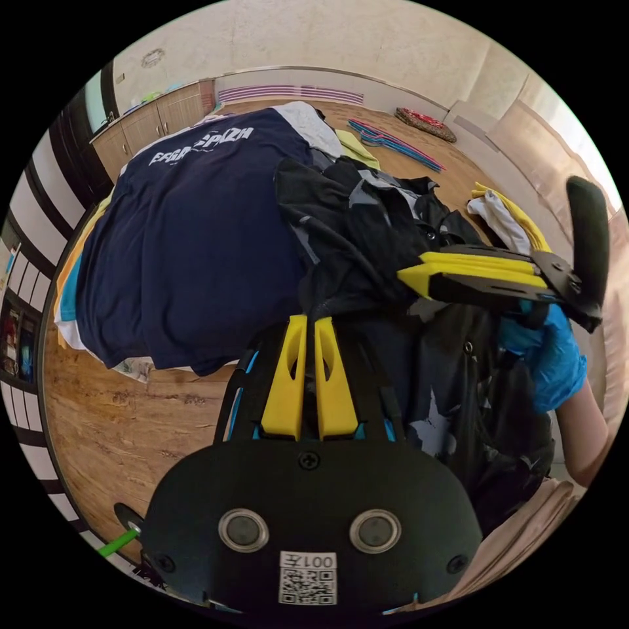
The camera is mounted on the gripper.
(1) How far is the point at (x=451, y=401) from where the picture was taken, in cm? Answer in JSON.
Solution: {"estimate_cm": 16.3}
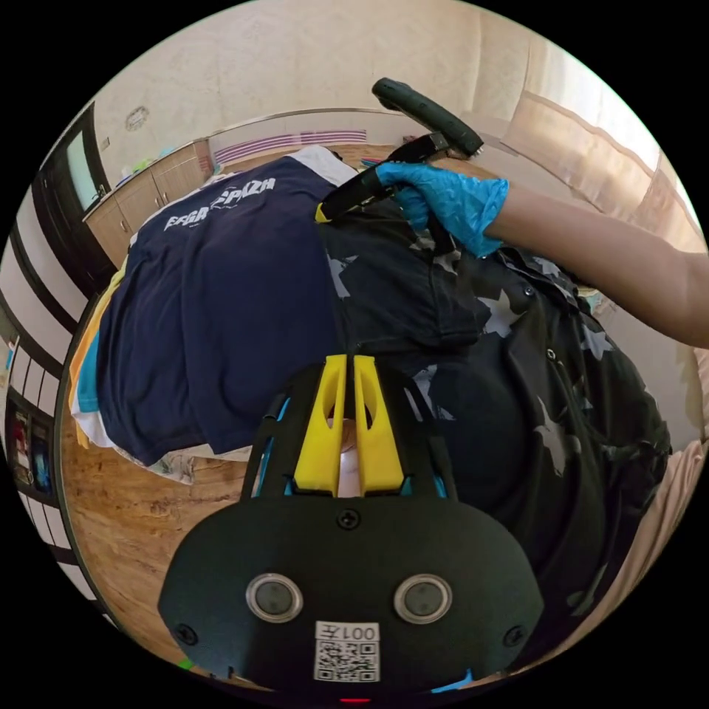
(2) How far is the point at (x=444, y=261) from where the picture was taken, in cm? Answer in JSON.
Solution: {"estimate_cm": 21.6}
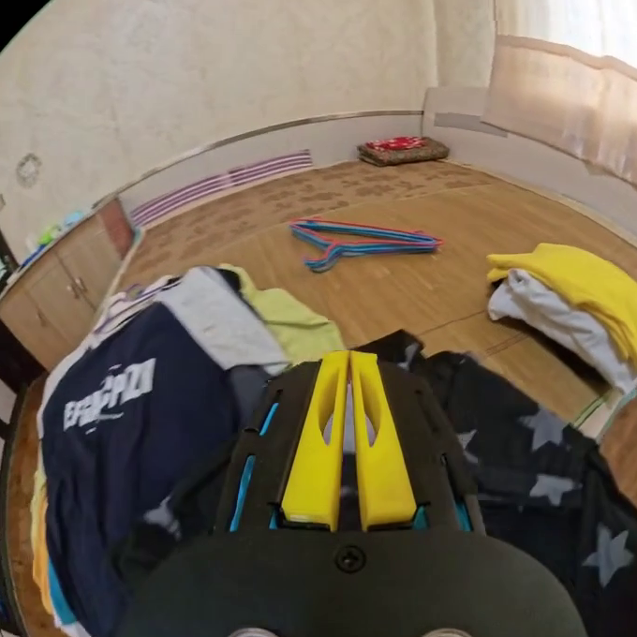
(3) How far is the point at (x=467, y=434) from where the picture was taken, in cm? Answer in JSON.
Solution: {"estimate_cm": 25.0}
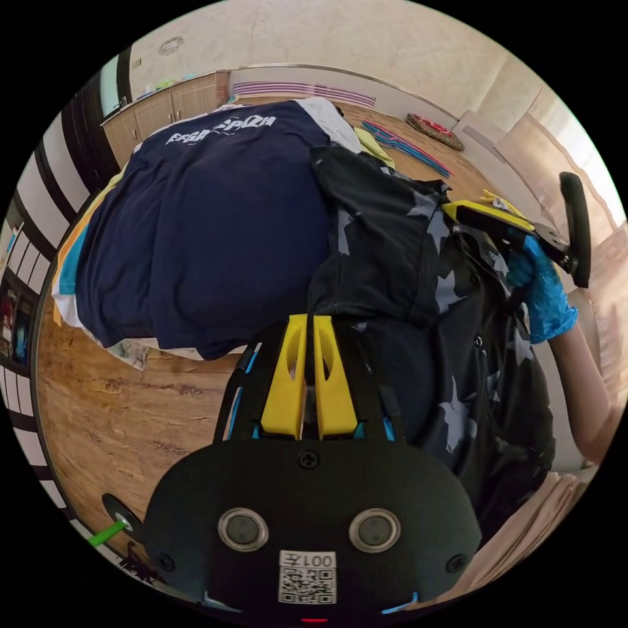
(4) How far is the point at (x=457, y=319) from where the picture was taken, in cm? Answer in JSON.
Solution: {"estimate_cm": 19.5}
